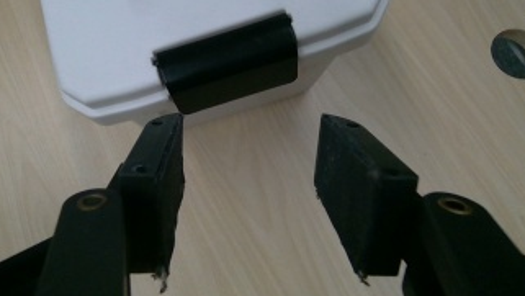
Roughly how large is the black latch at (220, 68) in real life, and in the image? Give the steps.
Physical size ~ 6.7 cm
Endpoints: (165, 86), (296, 44)
Size in the image = sqrt((296 - 165)**2 + (86 - 44)**2) = 138 px
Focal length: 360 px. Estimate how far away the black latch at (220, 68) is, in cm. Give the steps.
Distance from the camera = focal length * physical size / size in the image = 360 * 6.7 / 138 = 17.5 cm
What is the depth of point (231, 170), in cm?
30.5
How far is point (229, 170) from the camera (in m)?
0.305
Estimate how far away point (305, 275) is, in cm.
28.4
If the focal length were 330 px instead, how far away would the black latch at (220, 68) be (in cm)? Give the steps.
Distance from the camera = focal length * physical size / size in the image = 330 * 6.7 / 138 = 16.0 cm
